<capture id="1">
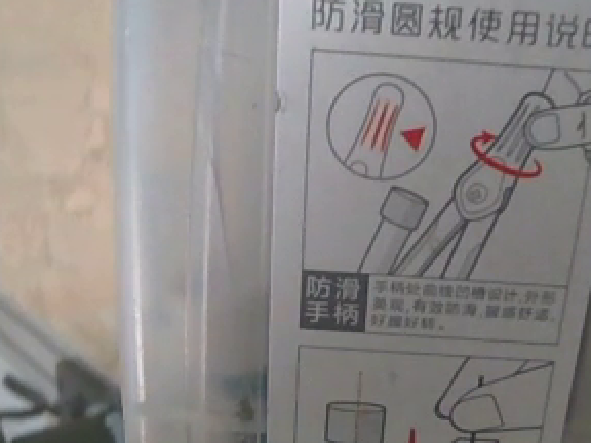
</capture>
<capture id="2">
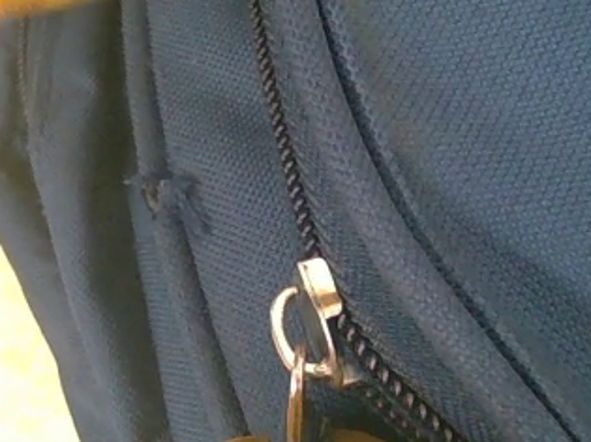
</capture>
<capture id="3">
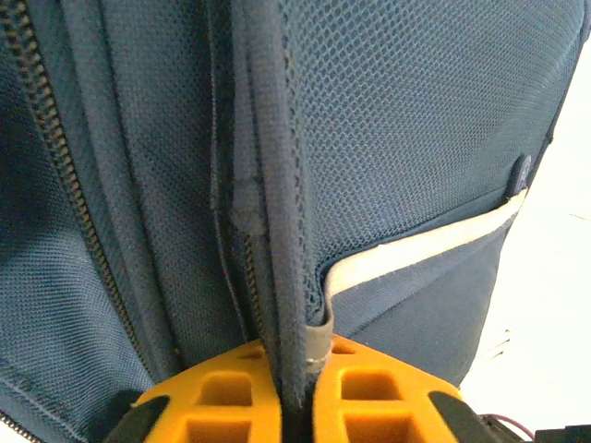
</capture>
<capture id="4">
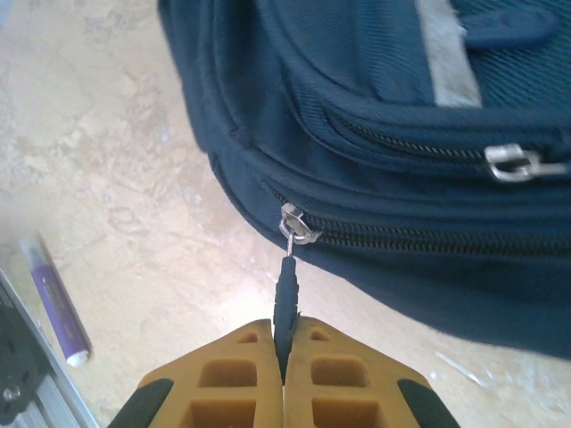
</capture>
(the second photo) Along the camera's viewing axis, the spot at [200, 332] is 0.114 metres out.
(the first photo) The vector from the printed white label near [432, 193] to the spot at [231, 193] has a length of 0.016 metres.
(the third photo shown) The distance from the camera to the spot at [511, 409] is 0.705 metres.
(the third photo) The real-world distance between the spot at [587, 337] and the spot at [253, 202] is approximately 0.784 metres.
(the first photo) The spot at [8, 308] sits 0.687 metres from the camera.
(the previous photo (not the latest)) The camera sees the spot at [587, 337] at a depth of 0.614 metres.
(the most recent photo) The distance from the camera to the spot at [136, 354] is 0.264 metres.
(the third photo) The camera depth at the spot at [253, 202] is 0.061 metres.
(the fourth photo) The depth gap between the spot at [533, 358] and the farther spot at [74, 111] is 0.180 metres.
